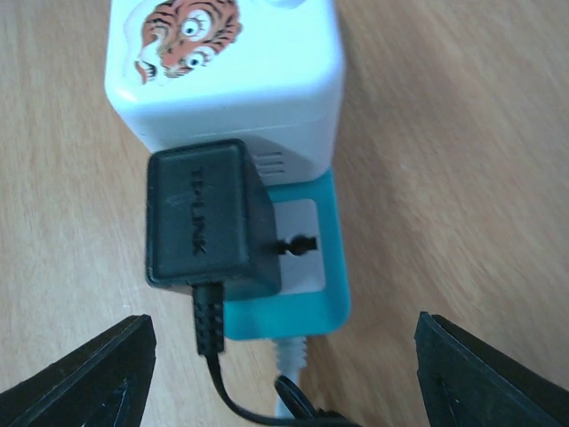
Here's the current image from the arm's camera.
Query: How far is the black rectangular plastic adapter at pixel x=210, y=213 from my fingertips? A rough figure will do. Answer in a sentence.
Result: I estimate 4 cm.
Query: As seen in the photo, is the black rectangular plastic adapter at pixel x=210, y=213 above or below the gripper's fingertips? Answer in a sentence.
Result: The black rectangular plastic adapter at pixel x=210, y=213 appears above the gripper's fingertips in the photo.
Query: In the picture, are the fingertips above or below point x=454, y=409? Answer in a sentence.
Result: The fingertips appear above point x=454, y=409 in the picture.
